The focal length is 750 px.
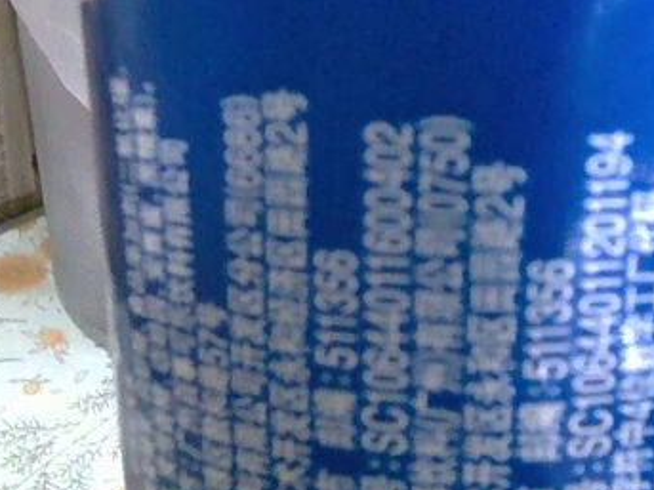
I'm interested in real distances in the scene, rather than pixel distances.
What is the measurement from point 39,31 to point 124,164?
32.4 centimetres

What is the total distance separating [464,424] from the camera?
4.8 cm

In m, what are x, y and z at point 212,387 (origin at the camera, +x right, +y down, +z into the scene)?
(-0.008, 0.010, 0.055)

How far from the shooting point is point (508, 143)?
45mm

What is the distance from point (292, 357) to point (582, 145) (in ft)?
0.078

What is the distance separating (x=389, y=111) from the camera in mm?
47

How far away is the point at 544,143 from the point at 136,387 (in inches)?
1.51

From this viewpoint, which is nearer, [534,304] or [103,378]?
[534,304]

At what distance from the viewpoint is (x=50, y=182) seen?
46.0 cm

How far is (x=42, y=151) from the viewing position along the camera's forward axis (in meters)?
0.448

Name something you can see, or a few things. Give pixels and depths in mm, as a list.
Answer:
- blue label [466,332]: 47 mm

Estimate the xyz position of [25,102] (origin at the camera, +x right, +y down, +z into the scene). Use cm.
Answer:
(-21.8, -10.4, 57.6)

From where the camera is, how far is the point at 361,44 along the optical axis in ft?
0.153

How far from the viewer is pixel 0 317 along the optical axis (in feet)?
1.732

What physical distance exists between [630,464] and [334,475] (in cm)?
2.0

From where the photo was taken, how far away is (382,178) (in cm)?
4.7
